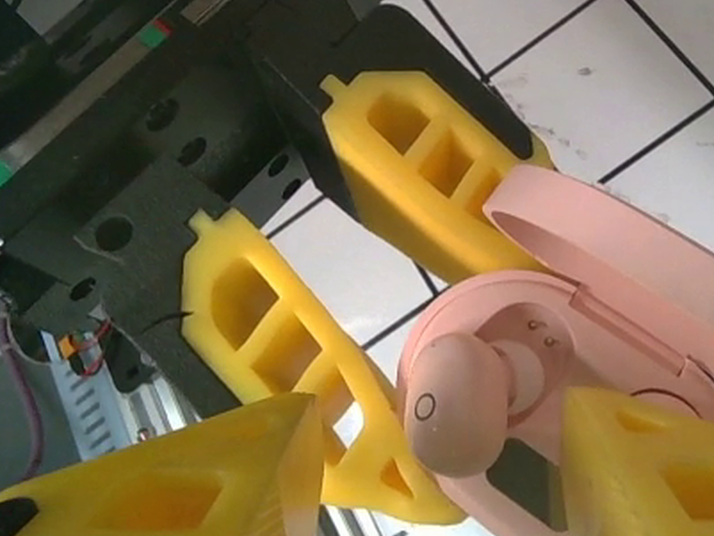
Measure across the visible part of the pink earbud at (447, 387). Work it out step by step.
Real span: about 1.7 cm
Edges: (413, 364), (506, 427)
Span in the image = sqrt((506 - 413)^2 + (427 - 364)^2) = 112 px
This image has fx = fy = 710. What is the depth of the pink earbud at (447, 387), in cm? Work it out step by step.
Distance from the camera = focal length * real span / span in the image = 710 * 1.7 / 112 = 10.8 cm
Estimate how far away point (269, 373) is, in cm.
11.3
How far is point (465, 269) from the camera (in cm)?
13.0
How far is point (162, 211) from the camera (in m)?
0.112
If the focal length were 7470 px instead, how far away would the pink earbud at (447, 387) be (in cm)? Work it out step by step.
Distance from the camera = focal length * real span / span in the image = 7470 * 1.7 / 112 = 113.4 cm
